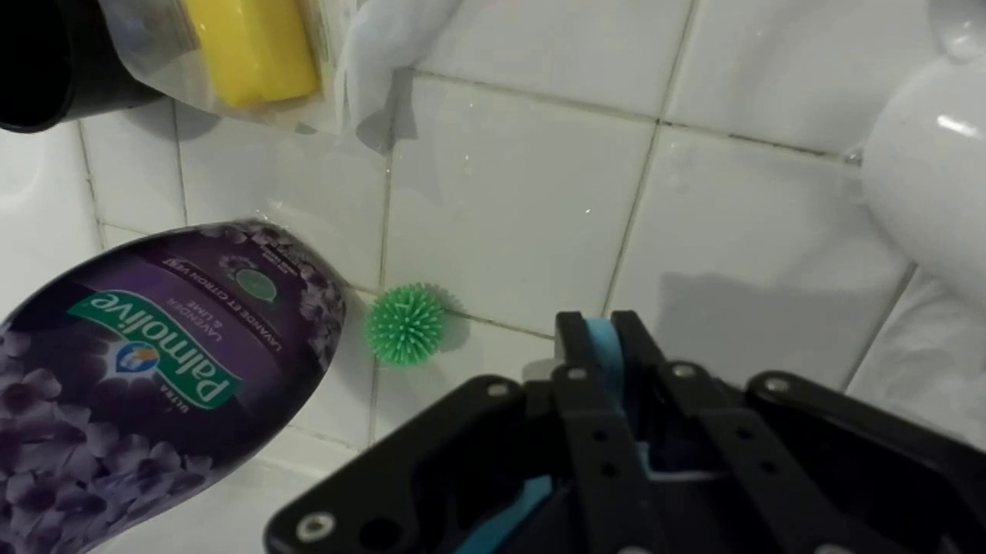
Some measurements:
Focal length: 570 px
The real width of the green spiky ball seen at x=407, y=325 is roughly 3.5 cm.
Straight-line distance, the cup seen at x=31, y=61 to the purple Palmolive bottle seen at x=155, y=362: 14.6 cm.
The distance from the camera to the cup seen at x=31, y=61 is 23.7 cm.
